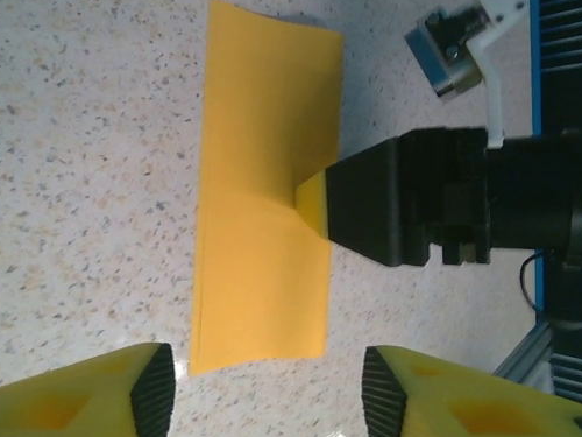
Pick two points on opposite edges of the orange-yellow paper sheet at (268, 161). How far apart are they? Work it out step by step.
True size ≈ 19.5 cm
Edges: (257, 359), (276, 20)
Apparent size = sqrt((276 - 257)^2 + (359 - 20)^2) = 340 px
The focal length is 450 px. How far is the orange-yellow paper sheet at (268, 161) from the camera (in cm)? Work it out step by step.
Depth = focal length * true size / apparent size = 450 * 19.5 / 340 = 25.8 cm
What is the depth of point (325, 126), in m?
0.295
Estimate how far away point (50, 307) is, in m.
0.178
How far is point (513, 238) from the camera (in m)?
0.213
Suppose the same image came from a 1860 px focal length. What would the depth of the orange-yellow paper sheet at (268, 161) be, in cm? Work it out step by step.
Depth = focal length * true size / apparent size = 1860 * 19.5 / 340 = 106.7 cm
